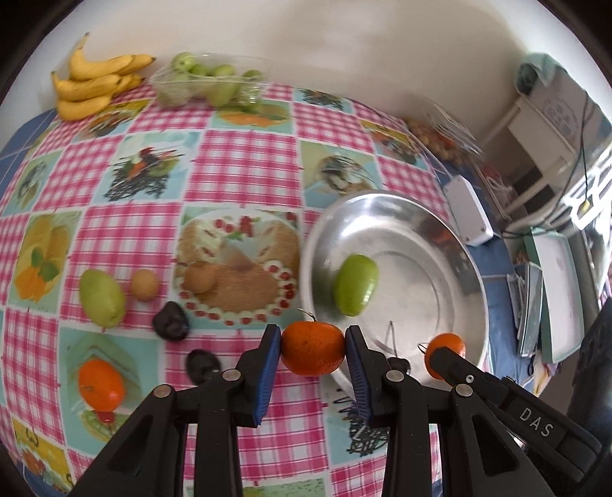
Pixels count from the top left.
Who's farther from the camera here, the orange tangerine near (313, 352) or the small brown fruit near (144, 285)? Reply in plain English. I'd go with the small brown fruit.
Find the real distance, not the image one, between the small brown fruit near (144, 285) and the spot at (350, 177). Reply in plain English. 0.259 m or so.
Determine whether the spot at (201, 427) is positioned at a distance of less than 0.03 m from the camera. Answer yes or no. no
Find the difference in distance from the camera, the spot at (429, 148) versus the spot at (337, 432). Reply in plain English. Just about 0.239 m.
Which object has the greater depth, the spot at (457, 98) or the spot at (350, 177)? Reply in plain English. That's the spot at (457, 98).
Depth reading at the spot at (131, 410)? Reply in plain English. It's roughly 0.117 m from the lens.
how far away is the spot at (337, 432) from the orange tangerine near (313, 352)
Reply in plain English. It comes to 0.110 m.
